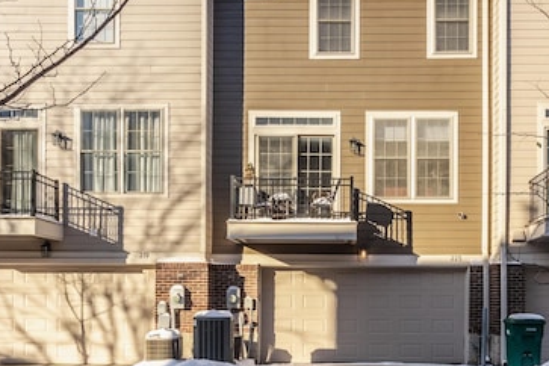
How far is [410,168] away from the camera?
47.4 feet

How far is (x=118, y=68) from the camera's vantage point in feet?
48.5

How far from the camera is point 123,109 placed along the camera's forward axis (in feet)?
48.4

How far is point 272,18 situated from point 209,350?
6638mm

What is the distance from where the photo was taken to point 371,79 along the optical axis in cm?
1465

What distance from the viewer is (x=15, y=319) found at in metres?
15.0

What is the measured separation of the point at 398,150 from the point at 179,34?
16.0 feet

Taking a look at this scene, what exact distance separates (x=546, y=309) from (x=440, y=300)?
6.72 ft

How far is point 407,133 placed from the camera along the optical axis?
14.5m

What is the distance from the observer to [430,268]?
1435cm

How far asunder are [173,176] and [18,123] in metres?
3.25

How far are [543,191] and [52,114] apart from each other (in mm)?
9564

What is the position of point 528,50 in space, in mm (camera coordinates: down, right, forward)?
(-2554, 4887, 13824)

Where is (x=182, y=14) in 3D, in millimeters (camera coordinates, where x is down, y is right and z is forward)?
(-3292, -1783, 14666)

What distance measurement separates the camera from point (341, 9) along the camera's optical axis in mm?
14885

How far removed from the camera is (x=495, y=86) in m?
14.2

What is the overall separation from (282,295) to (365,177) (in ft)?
9.45

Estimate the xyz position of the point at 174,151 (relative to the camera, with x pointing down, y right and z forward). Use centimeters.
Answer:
(-60, -192, 1453)
